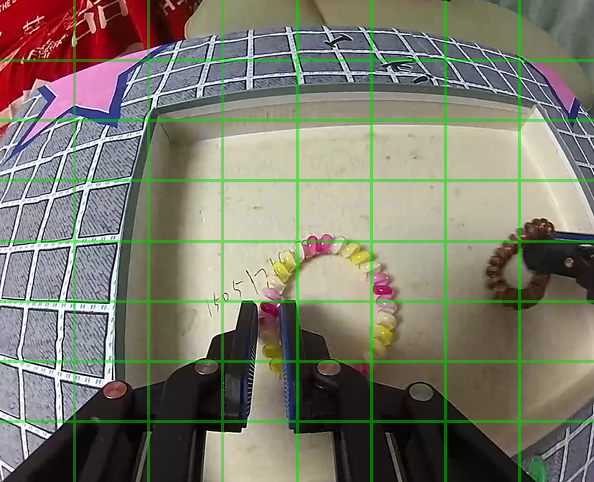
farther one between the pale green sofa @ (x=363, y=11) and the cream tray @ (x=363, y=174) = pale green sofa
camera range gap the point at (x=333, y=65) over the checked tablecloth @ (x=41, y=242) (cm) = 6.5
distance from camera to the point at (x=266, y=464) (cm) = 10.6
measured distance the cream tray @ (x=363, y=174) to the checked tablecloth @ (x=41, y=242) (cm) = 22.1
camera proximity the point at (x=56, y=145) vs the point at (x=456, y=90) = point at (x=456, y=90)
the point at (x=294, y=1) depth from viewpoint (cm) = 44.0
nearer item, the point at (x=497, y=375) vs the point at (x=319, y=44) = point at (x=497, y=375)
